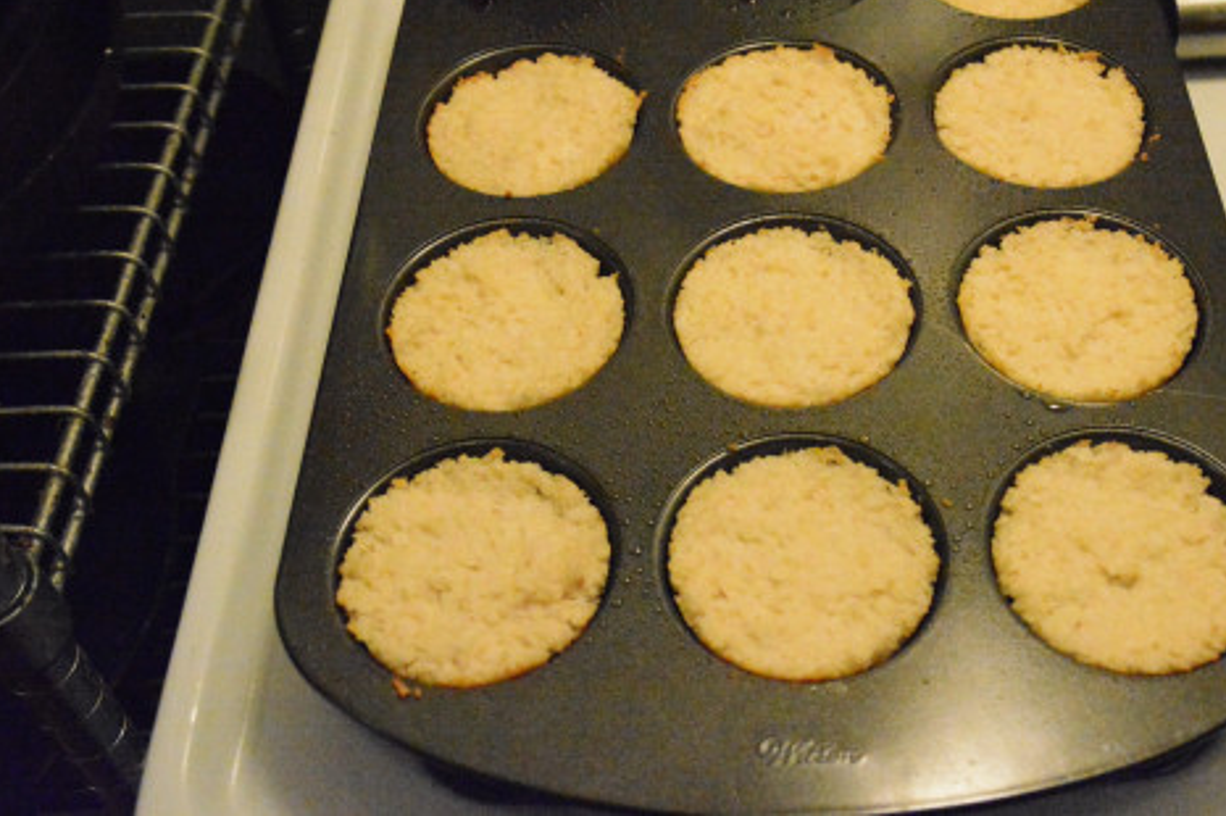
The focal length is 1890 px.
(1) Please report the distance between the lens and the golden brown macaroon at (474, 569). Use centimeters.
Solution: Its depth is about 46.4 centimeters.
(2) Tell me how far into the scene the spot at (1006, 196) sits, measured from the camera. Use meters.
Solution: About 0.528 meters from the camera.
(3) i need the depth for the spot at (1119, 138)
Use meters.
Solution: 0.549 meters from the camera.
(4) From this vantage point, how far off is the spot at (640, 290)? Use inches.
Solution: That's 20.0 inches.
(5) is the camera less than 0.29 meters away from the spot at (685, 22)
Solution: no
